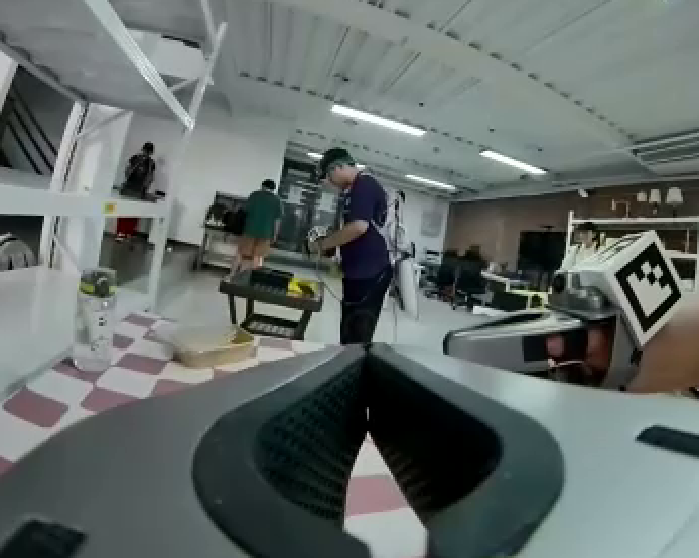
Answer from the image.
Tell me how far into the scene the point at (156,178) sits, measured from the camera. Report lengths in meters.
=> Its depth is about 4.2 metres.
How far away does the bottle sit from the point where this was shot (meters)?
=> Around 0.4 metres.
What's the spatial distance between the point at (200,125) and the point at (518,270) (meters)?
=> They're about 5.7 metres apart.
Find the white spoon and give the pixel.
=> I can't tell, because I don't see any white spoon.
